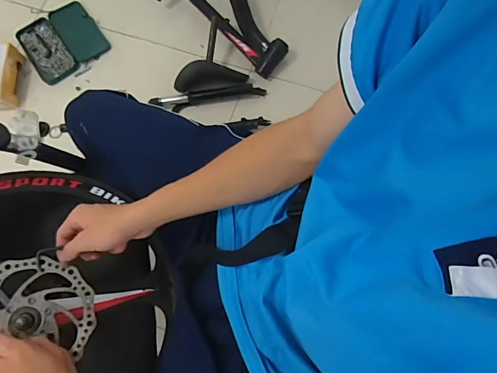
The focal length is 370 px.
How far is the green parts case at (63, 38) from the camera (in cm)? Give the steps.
Edges: (29, 61), (95, 22)
True size ~ 26.0 cm
Size in the image = sqrt((95 - 29)**2 + (61 - 22)**2) = 77 px
Depth = focal length * true size / size in the image = 370 * 26.0 / 77 = 124.9 cm
